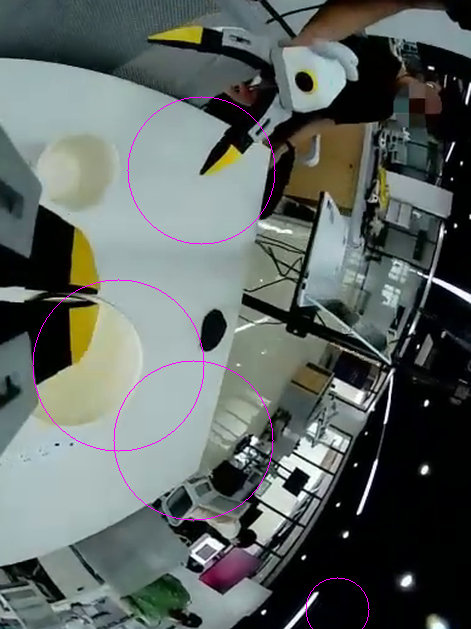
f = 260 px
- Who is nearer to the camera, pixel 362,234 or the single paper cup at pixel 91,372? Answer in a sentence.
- The closer one is the single paper cup at pixel 91,372.
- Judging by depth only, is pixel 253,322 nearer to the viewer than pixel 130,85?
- nope
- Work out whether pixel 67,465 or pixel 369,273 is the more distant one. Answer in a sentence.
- Pixel 369,273 is the more distant one.
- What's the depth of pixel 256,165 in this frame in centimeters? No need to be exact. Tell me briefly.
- Roughly 50cm.
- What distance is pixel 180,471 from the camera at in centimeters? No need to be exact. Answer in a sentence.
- Its depth is about 85cm.
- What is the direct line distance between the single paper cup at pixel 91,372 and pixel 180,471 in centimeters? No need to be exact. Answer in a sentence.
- They're about 95cm apart.
